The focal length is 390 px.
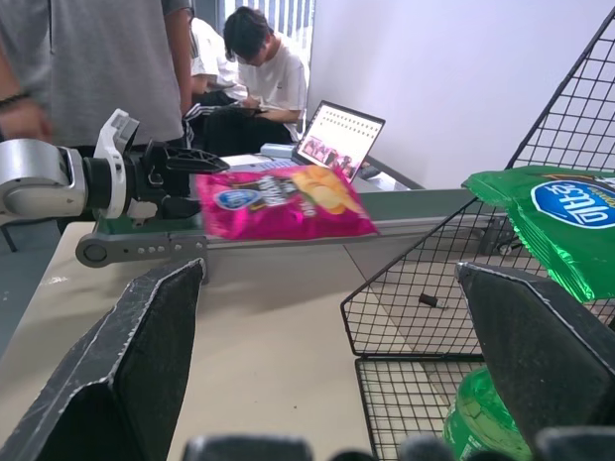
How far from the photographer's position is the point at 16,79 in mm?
865

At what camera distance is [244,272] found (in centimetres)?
51.0

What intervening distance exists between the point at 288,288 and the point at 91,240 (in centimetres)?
23.0

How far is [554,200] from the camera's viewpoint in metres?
0.237

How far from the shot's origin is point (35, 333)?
1.263 feet

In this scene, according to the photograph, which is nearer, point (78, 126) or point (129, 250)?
point (129, 250)

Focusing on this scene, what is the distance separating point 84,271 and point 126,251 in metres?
0.092

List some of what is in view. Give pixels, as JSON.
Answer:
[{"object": "laptop", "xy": [337, 140]}]

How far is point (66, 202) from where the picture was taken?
1.130ft

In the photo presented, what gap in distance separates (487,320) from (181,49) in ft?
3.492

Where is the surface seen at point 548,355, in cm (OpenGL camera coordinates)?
(4.3, -2.2, -7.0)

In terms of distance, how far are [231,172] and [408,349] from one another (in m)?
0.292

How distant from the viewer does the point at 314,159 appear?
116.5cm

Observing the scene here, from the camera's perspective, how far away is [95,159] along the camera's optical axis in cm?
36.5

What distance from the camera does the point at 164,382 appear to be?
0.071 meters

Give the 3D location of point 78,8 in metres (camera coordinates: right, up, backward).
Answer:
(-0.517, 0.503, -0.864)

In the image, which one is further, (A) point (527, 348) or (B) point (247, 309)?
(B) point (247, 309)

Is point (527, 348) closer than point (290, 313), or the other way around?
point (527, 348)
